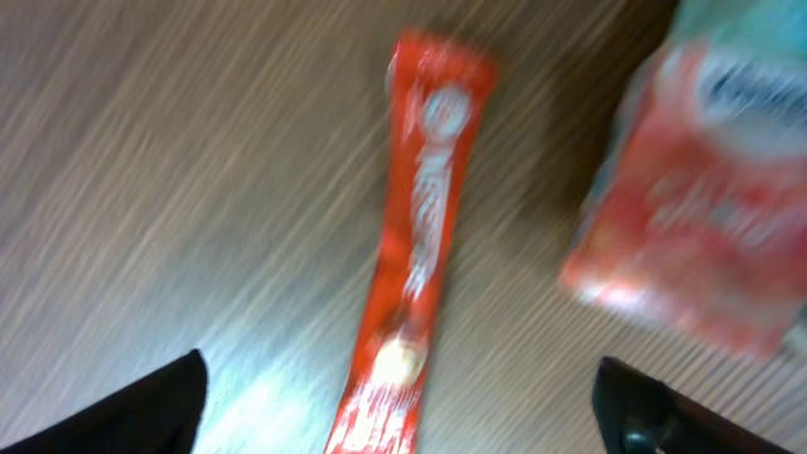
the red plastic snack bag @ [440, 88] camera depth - 13.0 cm
